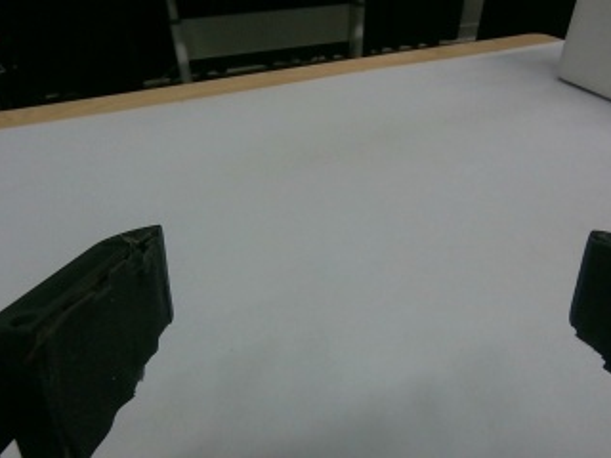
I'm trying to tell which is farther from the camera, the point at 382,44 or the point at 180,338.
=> the point at 382,44
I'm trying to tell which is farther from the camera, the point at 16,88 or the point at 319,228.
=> the point at 16,88
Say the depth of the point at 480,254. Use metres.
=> 0.231 m
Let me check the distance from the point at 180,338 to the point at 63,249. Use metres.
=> 0.101 m
